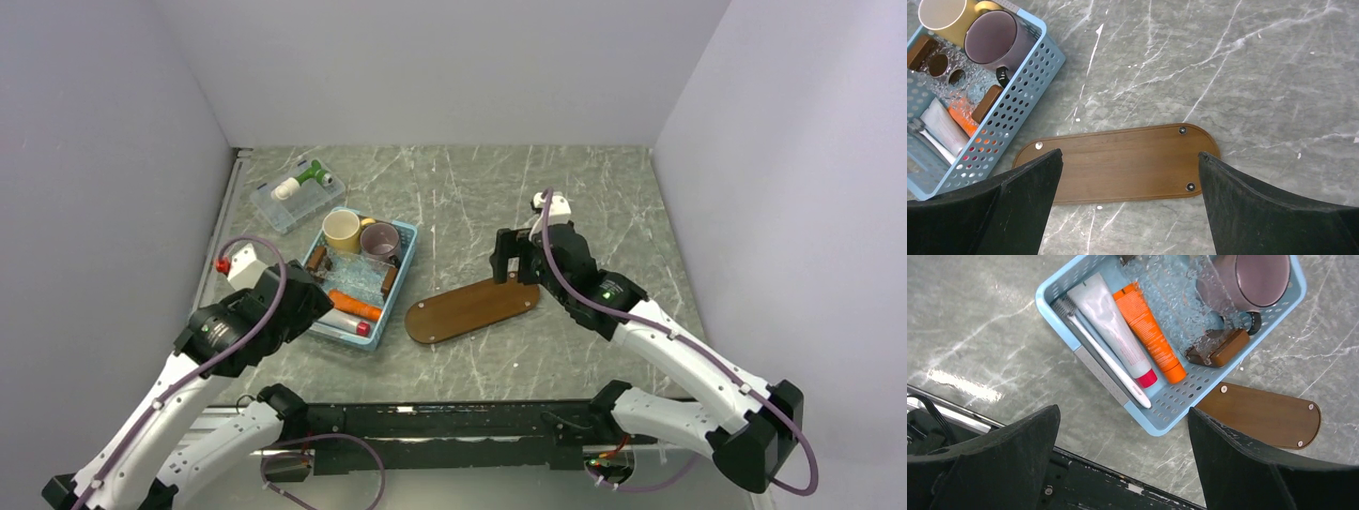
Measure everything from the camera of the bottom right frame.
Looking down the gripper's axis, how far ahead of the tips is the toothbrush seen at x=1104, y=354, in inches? Roughly 5.6 in.
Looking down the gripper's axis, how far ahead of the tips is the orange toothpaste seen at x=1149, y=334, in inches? Roughly 6.6 in.
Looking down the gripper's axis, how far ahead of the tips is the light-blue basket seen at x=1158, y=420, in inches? Roughly 2.8 in.
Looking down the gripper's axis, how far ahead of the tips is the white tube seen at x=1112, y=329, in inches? Roughly 6.4 in.
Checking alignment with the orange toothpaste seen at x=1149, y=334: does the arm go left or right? Right, no doubt.
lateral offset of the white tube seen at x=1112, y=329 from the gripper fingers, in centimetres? 2.1 cm to the left, more or less.
